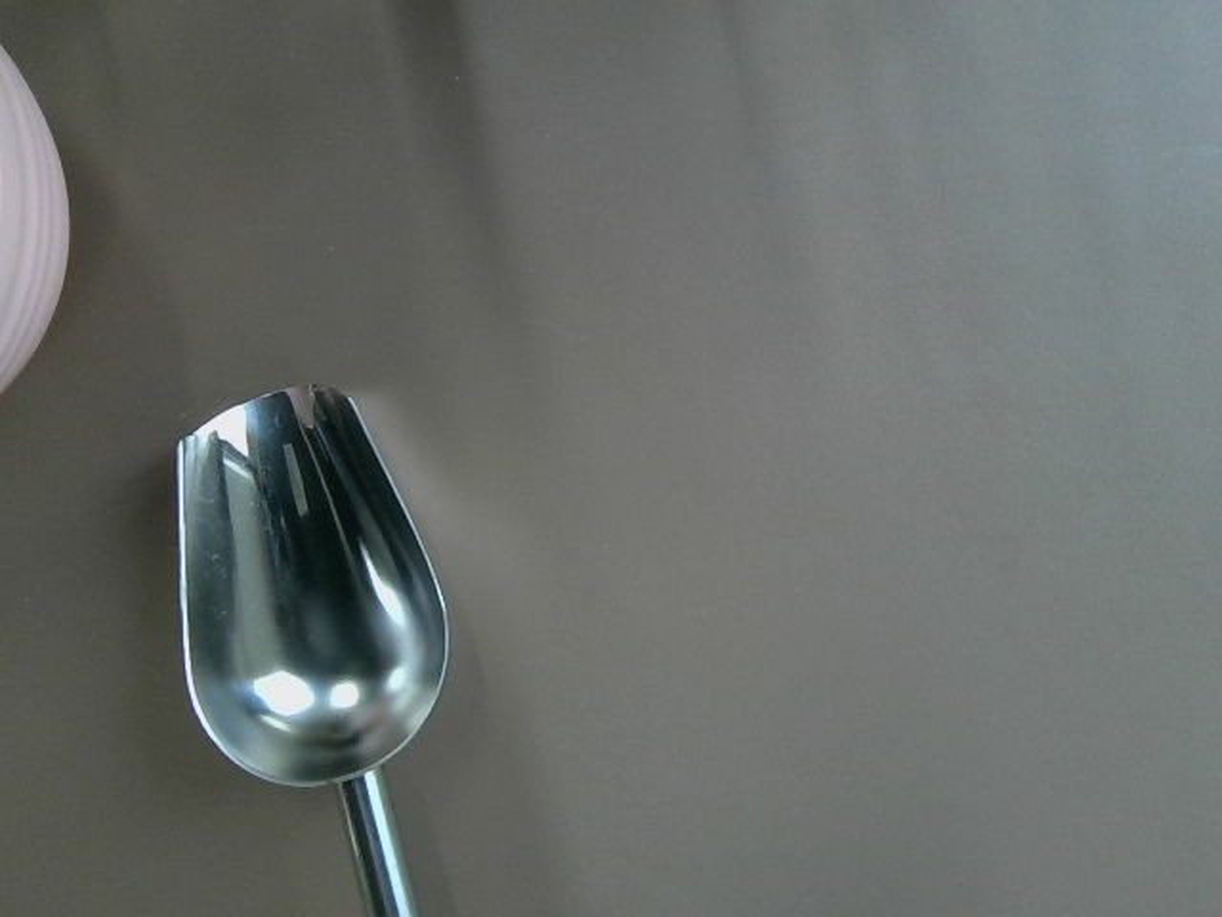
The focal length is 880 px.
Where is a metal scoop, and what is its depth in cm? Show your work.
Location: (316, 640)
Edges: (185, 654), (444, 649)
Span in the image = √((444 − 185)² + (654 − 649)²) = 259 px
True span ≈ 9.6 cm
Distance from the camera = focal length × true span / span in the image = 880 × 9.6 / 259 = 32.6 cm
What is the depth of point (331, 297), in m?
0.35
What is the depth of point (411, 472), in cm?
35.8
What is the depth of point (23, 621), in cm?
35.8
